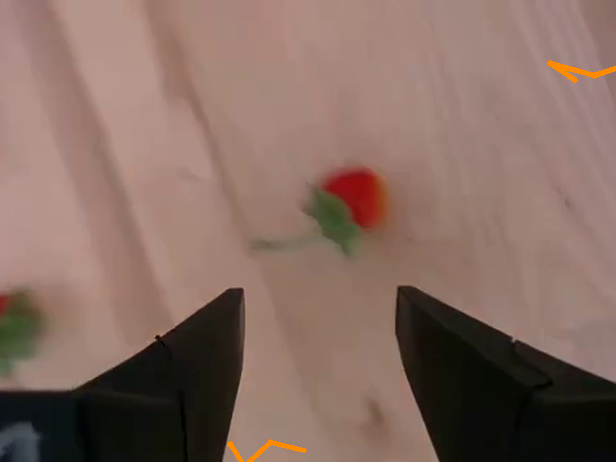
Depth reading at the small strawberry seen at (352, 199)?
151 mm

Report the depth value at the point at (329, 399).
177 mm

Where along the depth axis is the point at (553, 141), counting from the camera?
155 mm

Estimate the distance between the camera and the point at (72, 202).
185 mm

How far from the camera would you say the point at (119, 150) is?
179 mm

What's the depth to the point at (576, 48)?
150 mm

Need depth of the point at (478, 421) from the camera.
70 mm

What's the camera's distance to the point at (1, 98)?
186 mm

